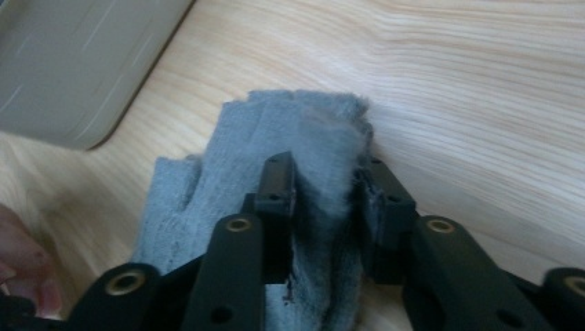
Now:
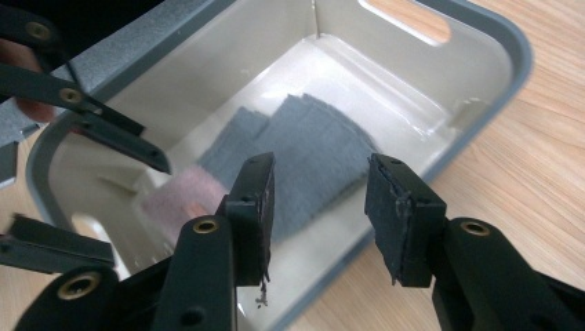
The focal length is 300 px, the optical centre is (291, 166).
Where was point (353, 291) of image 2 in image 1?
[193, 45]
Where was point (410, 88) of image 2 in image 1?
out of view
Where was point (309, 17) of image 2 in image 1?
out of view
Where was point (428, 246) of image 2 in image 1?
on the gripper
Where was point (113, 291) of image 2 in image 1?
on the gripper
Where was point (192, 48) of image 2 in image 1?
out of view
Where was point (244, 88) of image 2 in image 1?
out of view
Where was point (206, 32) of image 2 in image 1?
out of view
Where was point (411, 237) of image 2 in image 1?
on the gripper
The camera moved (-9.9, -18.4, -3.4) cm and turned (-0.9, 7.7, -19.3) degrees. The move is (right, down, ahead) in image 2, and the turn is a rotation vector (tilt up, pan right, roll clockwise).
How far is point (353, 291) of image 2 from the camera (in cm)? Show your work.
Match in image 1: (193, 45)
Lens distortion: small
With the camera's turn undone = (193, 45) rotated by (0.9, -7.7, 19.3) degrees = (196, 0)
Shift in y = 0 - 291 = -291 px
Pixels from centre = 0 - 166 = -166 px
Depth = (focal length · move down - pixels from centre · move ahead) / shift = (300 · (-18.4) - (-166) · (-3.4)) / (-291) = (-5520 - 564.4) / (-291) = -6084.4 / (-291) = 20.9 cm
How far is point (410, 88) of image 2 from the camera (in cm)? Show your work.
Match in image 1: out of view, so can't triangulate
Depth ≈ 25.3 cm
